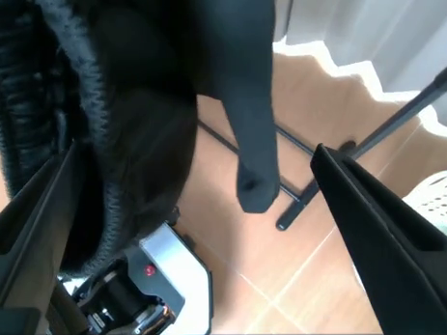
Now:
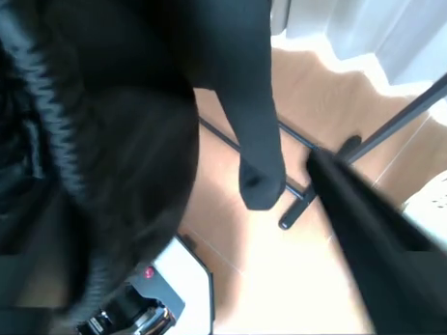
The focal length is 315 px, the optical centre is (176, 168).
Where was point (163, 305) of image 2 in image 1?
[163, 303]
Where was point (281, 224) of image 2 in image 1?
[278, 225]
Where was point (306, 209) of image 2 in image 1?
[302, 211]
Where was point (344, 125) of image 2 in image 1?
[339, 130]
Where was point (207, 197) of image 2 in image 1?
[206, 198]
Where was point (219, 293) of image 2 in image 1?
[218, 292]
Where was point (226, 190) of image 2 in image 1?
[224, 192]
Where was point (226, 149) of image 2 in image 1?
[225, 152]
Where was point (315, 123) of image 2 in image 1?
[311, 127]
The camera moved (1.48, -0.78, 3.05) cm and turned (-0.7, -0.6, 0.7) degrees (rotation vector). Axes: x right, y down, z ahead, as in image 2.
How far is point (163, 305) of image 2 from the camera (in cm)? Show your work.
Match in image 1: (163, 303)
Lens distortion: small
Corrected for the turn = (163, 303) rotated by (0.7, 0.6, -0.7) degrees = (168, 299)
Parallax in y = 299 - 305 = -6 px, too small to triangulate
Depth by eye ≈ 88.9 cm
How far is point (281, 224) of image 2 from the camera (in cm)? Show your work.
Match in image 1: (278, 225)
Lens distortion: small
Corrected for the turn = (278, 225) rotated by (0.7, 0.6, -0.7) degrees = (282, 220)
Parallax in y = 220 - 224 = -4 px, too small to triangulate
Depth by eye ≈ 107.4 cm
